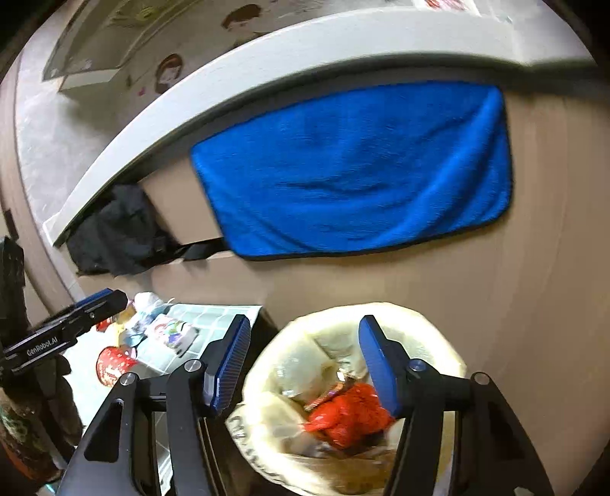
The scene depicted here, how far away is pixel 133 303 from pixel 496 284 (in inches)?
24.39

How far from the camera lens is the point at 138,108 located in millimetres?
756

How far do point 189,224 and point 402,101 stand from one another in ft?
1.022

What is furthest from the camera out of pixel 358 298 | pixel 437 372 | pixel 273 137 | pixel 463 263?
pixel 358 298

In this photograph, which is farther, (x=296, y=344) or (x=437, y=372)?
(x=296, y=344)

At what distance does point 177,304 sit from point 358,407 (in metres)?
0.382

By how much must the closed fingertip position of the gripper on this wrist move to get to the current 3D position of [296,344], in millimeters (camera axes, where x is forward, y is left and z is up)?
(144, 9, -69)

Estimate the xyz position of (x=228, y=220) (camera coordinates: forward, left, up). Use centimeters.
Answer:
(27.8, 9.3, 4.6)

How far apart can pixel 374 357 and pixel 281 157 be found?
8.02 inches

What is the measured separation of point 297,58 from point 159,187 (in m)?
0.260

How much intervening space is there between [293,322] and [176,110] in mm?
302

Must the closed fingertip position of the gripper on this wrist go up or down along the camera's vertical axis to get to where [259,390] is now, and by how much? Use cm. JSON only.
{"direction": "down", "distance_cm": 10.4}

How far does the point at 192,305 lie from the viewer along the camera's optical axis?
0.404 metres

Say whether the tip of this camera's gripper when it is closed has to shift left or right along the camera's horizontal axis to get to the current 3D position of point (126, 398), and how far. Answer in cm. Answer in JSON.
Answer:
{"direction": "left", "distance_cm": 6.0}

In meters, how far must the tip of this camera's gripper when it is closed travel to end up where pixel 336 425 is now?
0.154

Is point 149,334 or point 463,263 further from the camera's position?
point 149,334

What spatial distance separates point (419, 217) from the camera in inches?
8.56

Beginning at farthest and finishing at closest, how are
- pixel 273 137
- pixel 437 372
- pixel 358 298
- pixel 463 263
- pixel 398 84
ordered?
pixel 358 298 > pixel 463 263 > pixel 273 137 > pixel 398 84 > pixel 437 372

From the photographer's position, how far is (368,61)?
5.82 inches

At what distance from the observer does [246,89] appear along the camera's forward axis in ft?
0.584

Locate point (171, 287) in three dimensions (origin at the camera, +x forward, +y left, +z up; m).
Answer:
(0.409, 0.260, -0.058)

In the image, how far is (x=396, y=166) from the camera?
20.0 cm

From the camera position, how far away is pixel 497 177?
0.171 m

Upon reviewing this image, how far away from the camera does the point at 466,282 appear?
252mm

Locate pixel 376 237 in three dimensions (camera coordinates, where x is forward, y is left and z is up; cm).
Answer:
(24.4, -8.0, 2.2)

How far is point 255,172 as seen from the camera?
23.7cm

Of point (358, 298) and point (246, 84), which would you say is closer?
point (246, 84)
